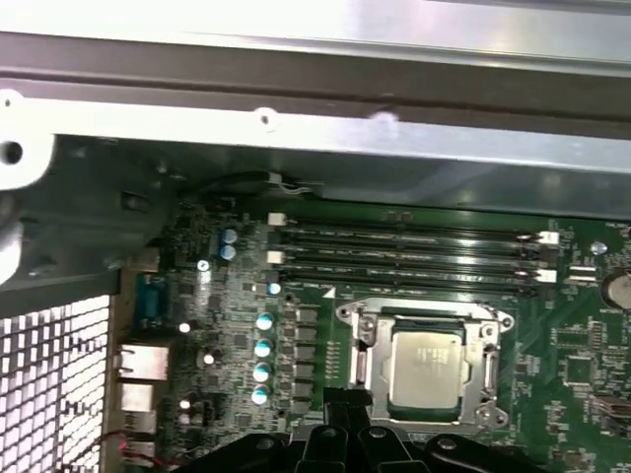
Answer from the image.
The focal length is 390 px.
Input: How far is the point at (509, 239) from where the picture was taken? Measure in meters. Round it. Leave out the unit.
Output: 0.22
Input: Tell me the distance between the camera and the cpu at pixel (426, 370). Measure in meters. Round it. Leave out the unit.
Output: 0.22
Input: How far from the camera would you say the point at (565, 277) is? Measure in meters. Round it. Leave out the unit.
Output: 0.23
